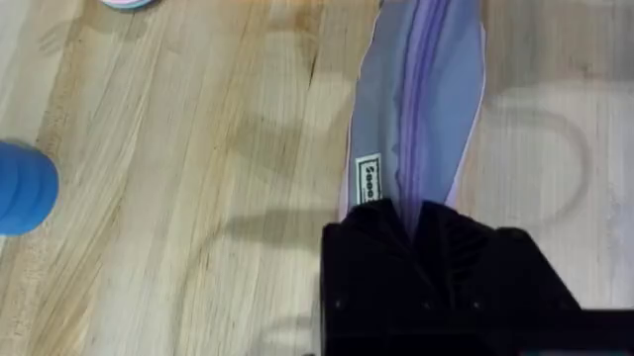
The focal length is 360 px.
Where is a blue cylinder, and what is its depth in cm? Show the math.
Pixel: (30, 181)
Edge pixels: (29, 147), (29, 230)
Size in pixels = 230 − 147 = 83 px
Real size ≈ 6.7 cm
Distance = focal length × real size ÷ size in pixels = 360 × 6.7 ÷ 83 = 29.1 cm
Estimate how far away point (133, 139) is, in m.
0.303
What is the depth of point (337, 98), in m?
0.293
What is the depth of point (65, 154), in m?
0.306
